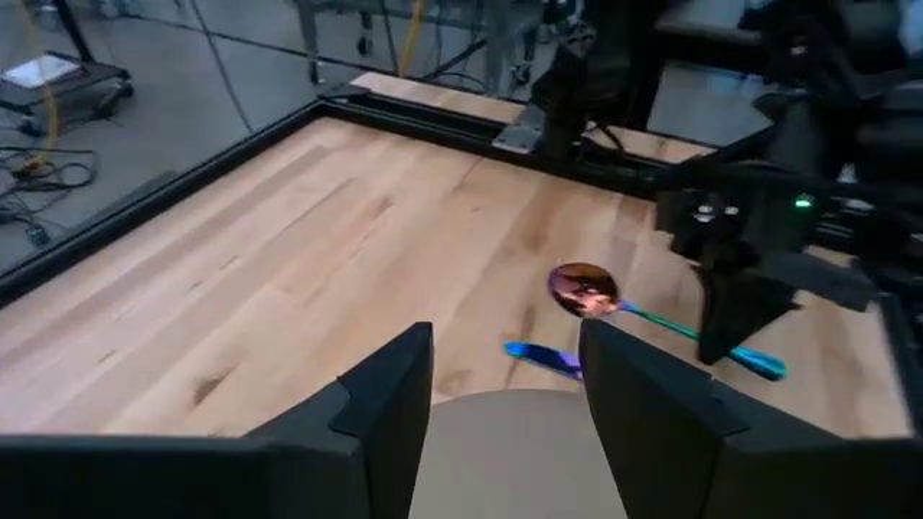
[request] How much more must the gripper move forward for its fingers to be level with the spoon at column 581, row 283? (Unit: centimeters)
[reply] About 33.2 cm.
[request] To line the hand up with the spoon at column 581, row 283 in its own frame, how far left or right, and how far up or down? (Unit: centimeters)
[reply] 10.3 cm to the right, 11.9 cm down.
